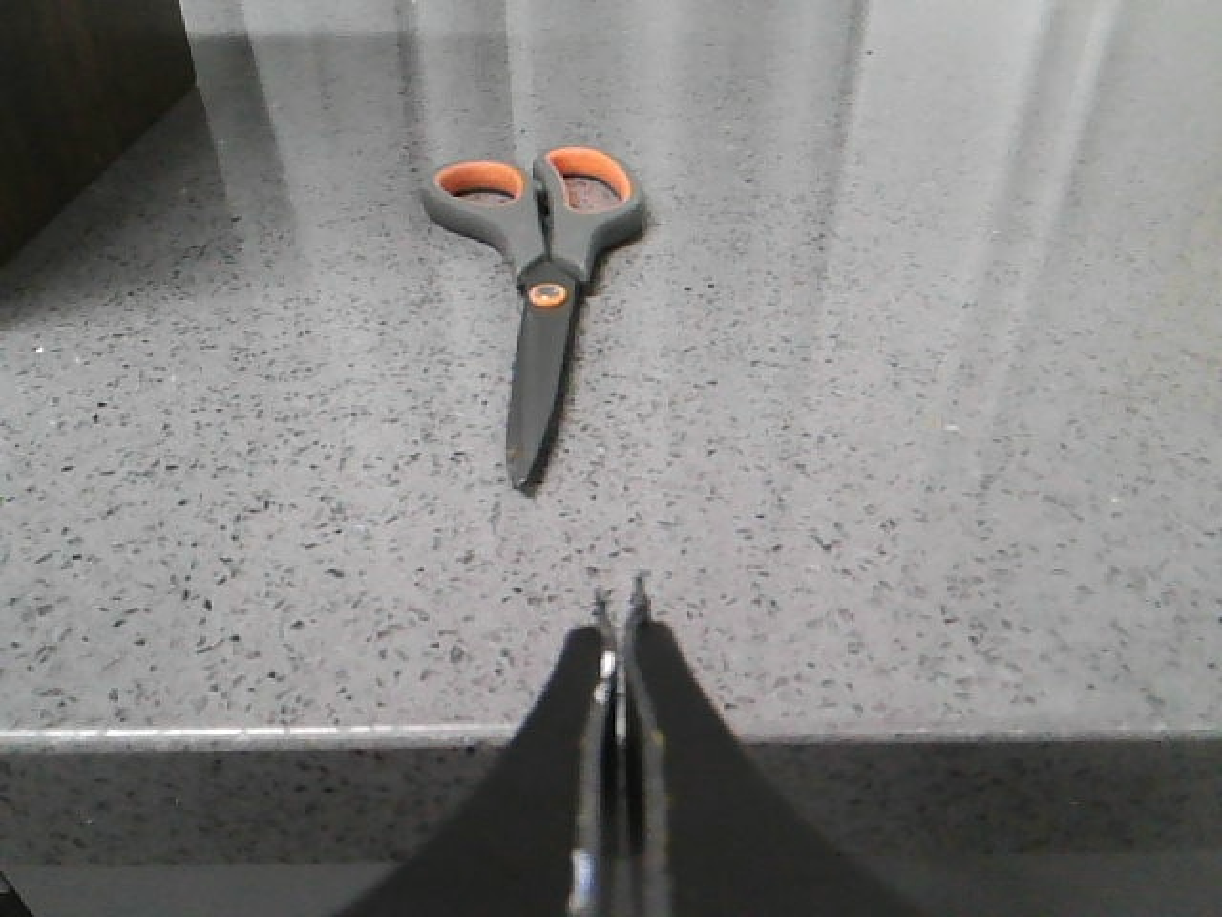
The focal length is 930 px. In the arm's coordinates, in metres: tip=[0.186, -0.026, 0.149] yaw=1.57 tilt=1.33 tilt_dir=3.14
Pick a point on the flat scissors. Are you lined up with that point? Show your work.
Flat scissors: at (537, 287)
Spot straight below the gripper: (624, 895)
Error right in the picture ≈ -0.022 m
Error up in the picture ≈ 0.177 m
Picture right, in the arm's axes = (cos(yaw), sin(yaw)) = (cos(1.57), sin(1.57)) = (0.001, 1.000)
Picture up, in the arm's axes = (-sin(yaw), cos(yaw)) = (-1.000, 0.001)
Move = error right × picture right + error up × picture up = -0.022 × (0.001, 1.000) + 0.177 × (-1.000, 0.001) = (-0.177, -0.022) m
Target = tip + move = (0.186, -0.026) + (-0.177, -0.022) = (0.009, -0.048) m
Distance to move = √((-0.177)² + (-0.022)²) = 0.178 m
Lined up (within 0.02 m)? 0.178 ≥ 0.02, so no
